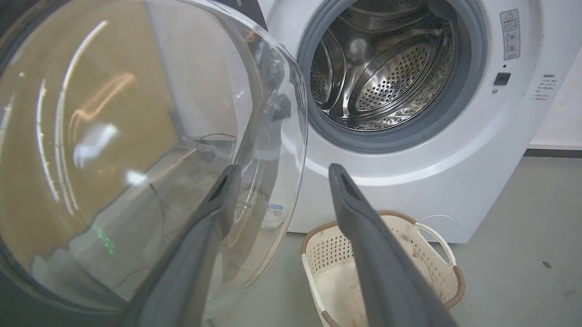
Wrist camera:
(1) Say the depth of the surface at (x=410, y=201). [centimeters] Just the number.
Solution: 54.2
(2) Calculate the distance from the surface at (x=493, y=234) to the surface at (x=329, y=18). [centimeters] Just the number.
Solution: 77.8
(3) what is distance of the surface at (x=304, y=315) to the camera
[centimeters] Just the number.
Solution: 51.6
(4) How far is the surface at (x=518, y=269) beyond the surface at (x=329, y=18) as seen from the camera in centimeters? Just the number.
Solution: 18.3
